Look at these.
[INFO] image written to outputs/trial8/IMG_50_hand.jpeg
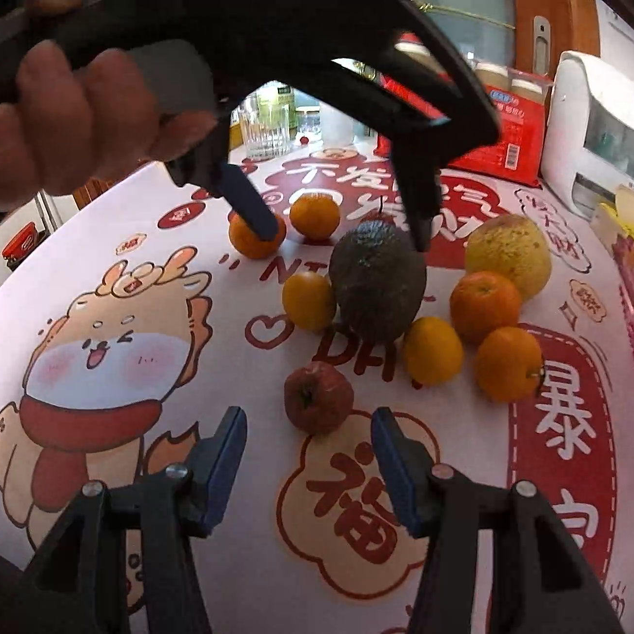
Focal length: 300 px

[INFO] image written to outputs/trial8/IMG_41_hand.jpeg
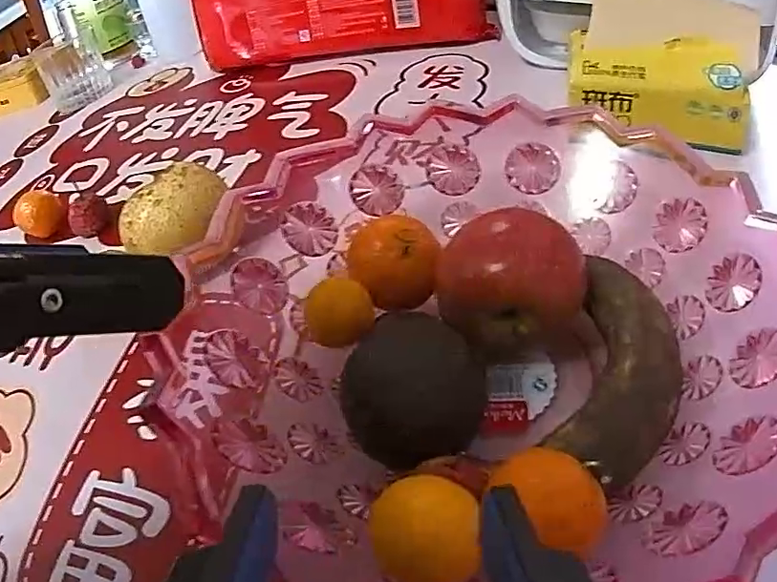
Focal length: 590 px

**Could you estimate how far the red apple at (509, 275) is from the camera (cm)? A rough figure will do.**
~23 centimetres.

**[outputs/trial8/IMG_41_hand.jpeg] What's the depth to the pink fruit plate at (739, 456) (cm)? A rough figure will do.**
~18 centimetres.

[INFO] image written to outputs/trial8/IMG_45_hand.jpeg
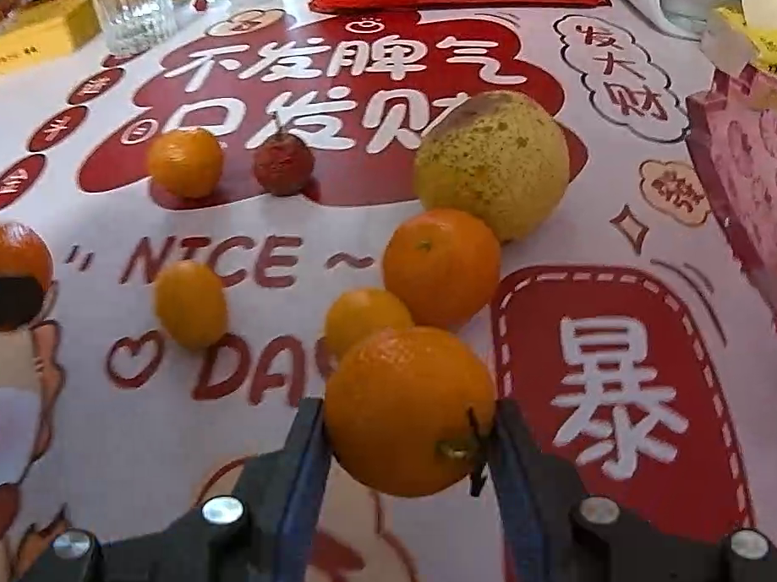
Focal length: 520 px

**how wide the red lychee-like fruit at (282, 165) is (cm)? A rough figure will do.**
~3 centimetres.

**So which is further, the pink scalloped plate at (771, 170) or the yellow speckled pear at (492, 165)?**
The pink scalloped plate.

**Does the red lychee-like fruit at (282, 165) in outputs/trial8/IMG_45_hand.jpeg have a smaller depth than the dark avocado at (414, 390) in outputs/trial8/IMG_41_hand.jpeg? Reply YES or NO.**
NO.

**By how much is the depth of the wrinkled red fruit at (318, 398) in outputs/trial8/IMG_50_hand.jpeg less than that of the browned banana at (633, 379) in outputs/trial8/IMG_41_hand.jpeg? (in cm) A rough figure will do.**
8 centimetres.

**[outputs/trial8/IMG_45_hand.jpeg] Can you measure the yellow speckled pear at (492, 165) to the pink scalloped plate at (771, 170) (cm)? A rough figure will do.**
~17 centimetres.

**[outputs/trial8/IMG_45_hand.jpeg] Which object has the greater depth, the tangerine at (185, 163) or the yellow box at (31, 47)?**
The yellow box.

